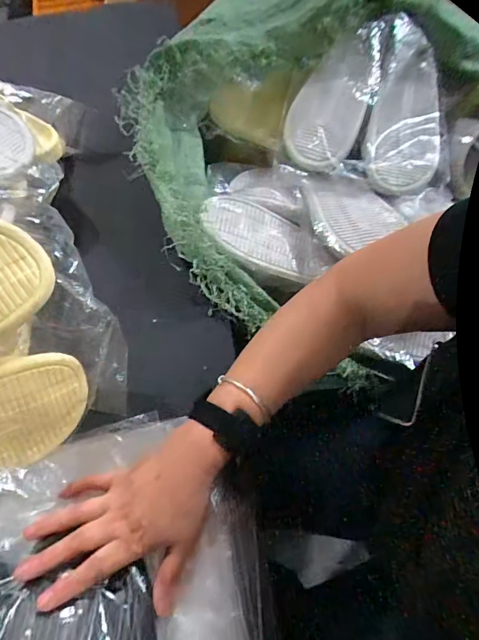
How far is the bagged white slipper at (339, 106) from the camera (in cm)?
60.1
